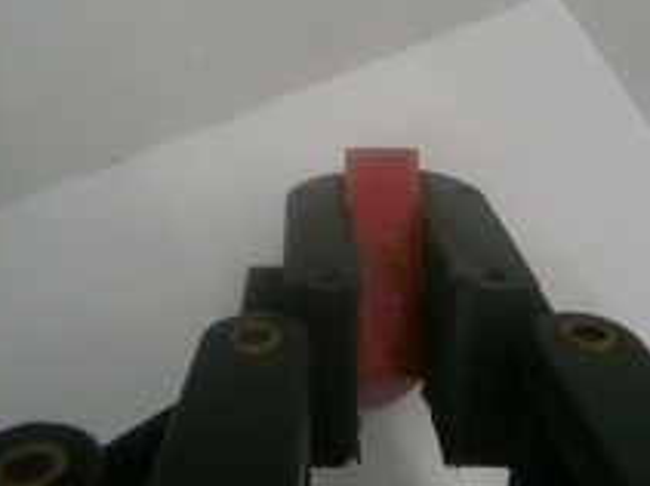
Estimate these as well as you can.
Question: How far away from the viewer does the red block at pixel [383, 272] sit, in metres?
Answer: 0.095 metres.

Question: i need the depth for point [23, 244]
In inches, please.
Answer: Looks like 5.5 inches.

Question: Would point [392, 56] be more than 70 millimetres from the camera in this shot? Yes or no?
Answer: yes

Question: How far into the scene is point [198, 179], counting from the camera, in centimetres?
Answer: About 14.3 centimetres.

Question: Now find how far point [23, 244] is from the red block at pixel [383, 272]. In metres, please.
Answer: roughly 0.084 metres

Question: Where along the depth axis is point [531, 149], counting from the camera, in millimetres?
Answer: The camera is 142 millimetres from point [531, 149].

